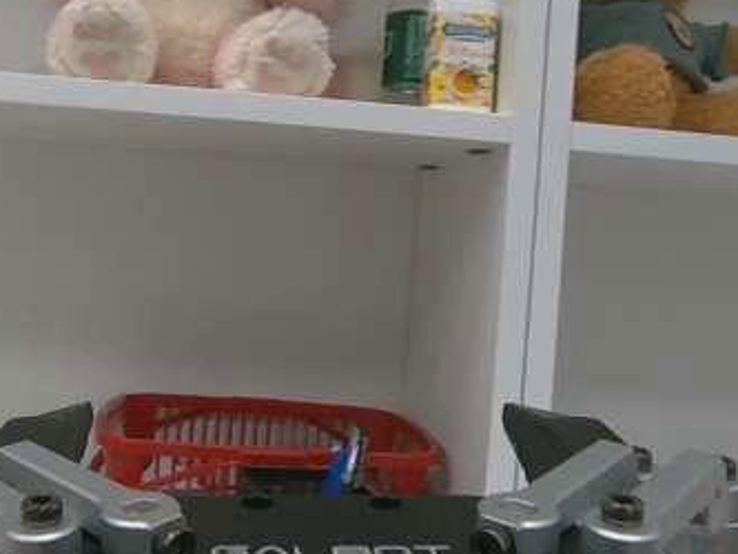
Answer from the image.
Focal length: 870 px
pixel (320, 136) depth value ... 57.2 cm
larger camera distance pixel (238, 56) or pixel (176, 216) ... Pixel (176, 216)
range offset pixel (721, 291) behind pixel (486, 76) ... 26.7 cm
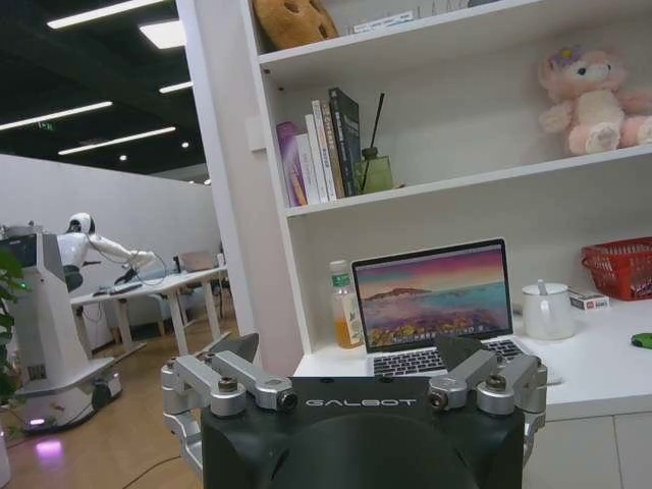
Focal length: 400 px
pixel (121, 450) depth value ... 220.4 cm
larger camera distance pixel (542, 216) or pixel (438, 305) ... Pixel (542, 216)
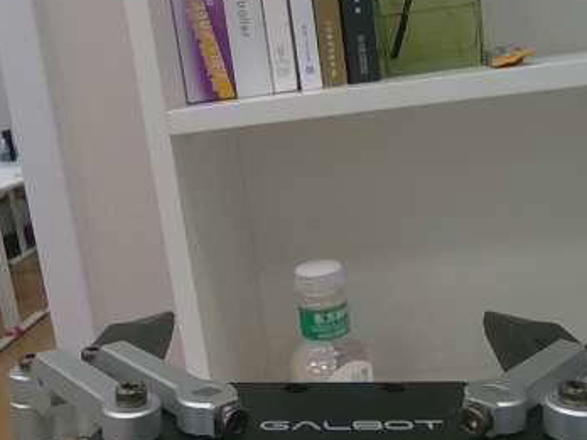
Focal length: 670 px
pixel (277, 147) depth value ... 73.3 cm
larger camera distance pixel (245, 344) or pixel (274, 64) ... Pixel (245, 344)
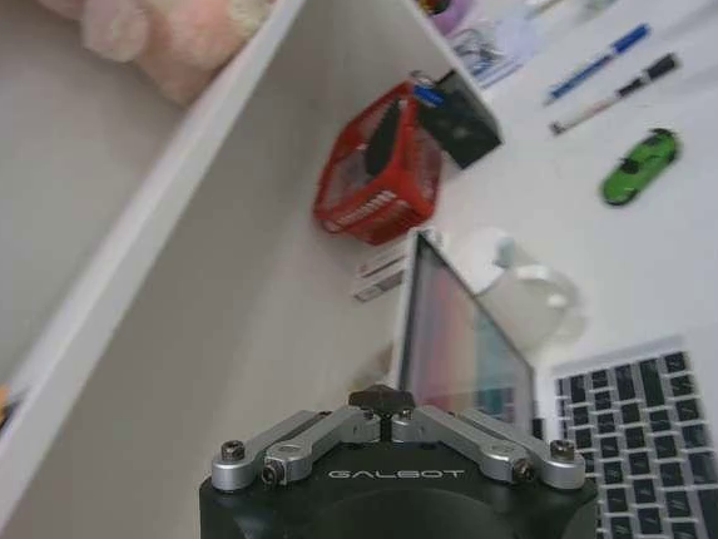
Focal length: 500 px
pixel (242, 181) depth value ... 70.5 cm
larger camera distance pixel (311, 268) or pixel (125, 380) ... Pixel (311, 268)
